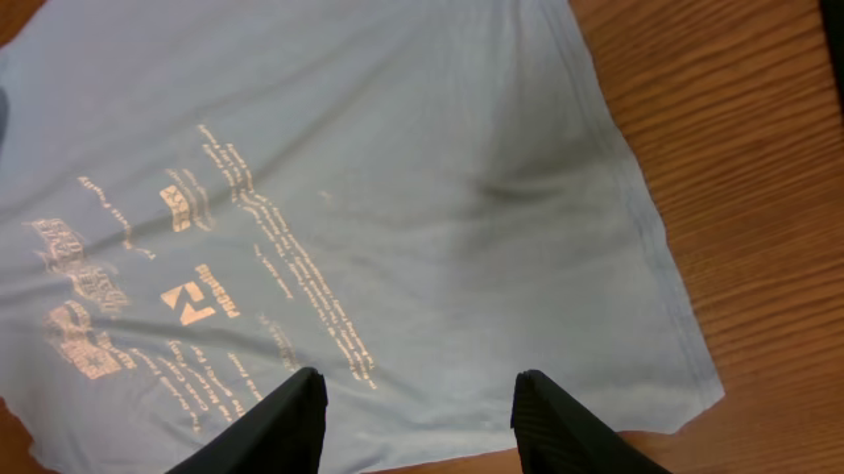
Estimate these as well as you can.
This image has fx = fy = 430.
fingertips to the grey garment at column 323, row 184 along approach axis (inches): 9.3
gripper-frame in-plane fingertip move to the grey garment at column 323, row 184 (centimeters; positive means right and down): -7.2, 2.8
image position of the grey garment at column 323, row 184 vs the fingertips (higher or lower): higher
